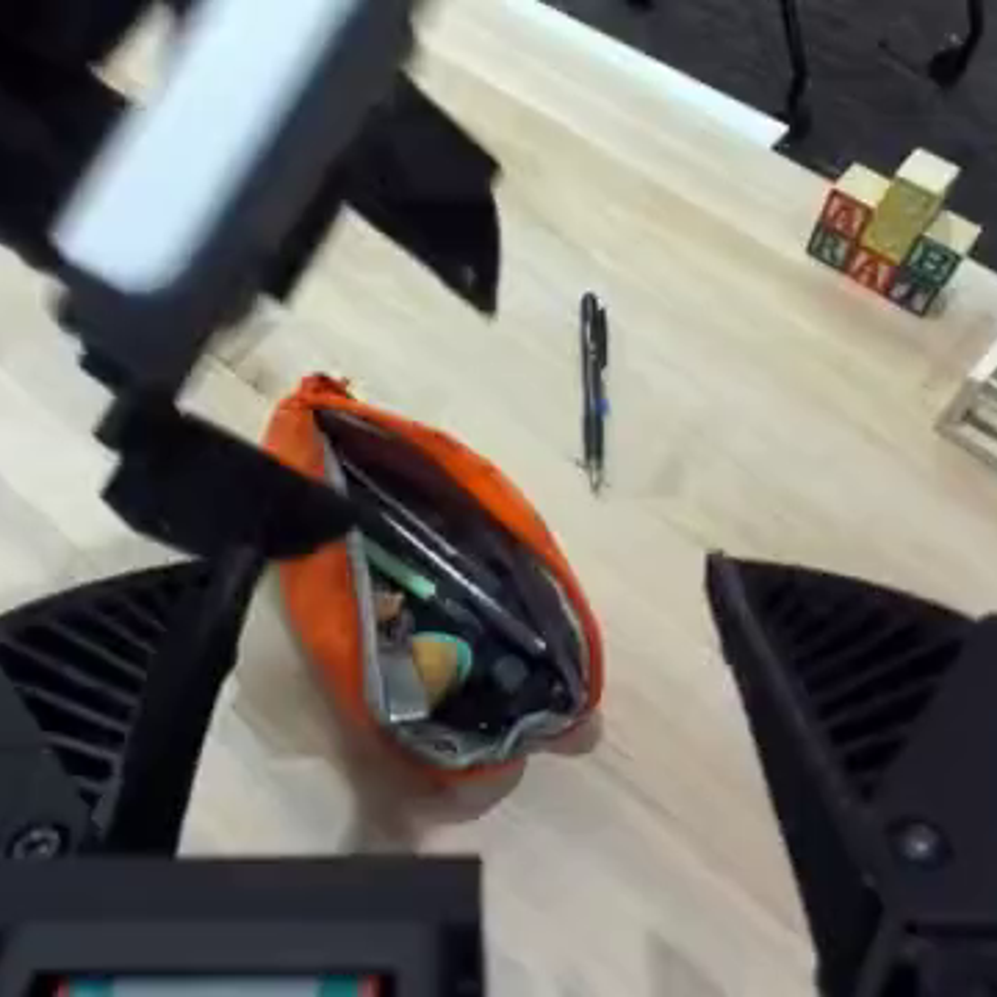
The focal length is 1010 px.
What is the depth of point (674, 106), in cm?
76.4
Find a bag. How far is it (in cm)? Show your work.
Pixel: (516, 696)
Edge pixels: (298, 633), (531, 504)
Span in the image = sqrt((531 - 298)^2 + (633 - 504)^2) = 266 px
Actual span ≈ 12.5 cm
Distance = focal length * actual span / span in the image = 1010 * 12.5 / 266 = 47.5 cm
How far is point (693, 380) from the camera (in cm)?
63.1
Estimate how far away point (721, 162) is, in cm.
73.5
